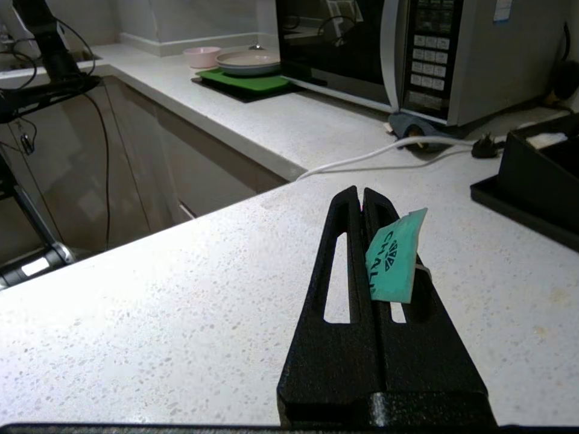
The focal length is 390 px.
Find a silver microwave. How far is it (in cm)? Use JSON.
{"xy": [445, 61], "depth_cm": 58.7}
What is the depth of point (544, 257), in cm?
40.0
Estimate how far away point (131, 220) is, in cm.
160.5
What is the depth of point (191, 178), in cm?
111.7
